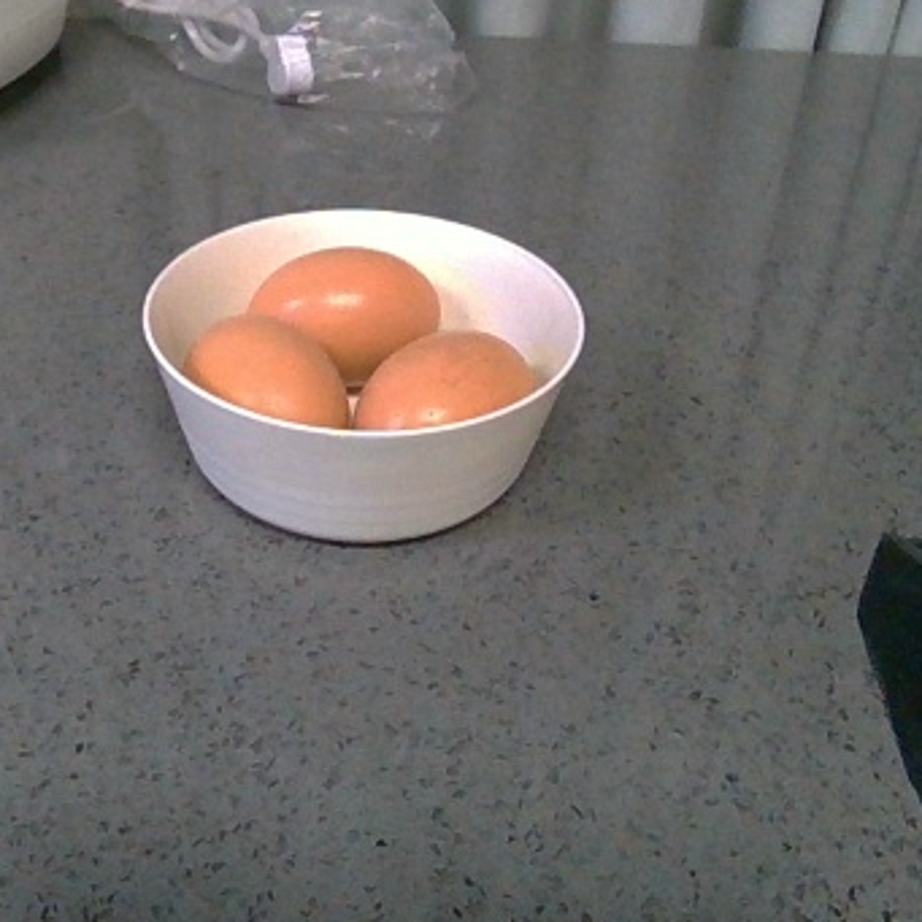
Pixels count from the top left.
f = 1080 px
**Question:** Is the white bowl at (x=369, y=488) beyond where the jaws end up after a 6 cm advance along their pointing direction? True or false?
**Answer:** true

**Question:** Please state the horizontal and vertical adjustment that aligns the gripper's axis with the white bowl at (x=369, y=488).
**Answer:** right by 0.1 in, down by 3.6 in

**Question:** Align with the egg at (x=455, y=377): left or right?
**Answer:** right

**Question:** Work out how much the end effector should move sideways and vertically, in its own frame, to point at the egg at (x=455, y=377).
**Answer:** right by 1.0 in, down by 2.9 in

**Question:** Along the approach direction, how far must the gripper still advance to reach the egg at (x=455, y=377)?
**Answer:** ~5.8 in

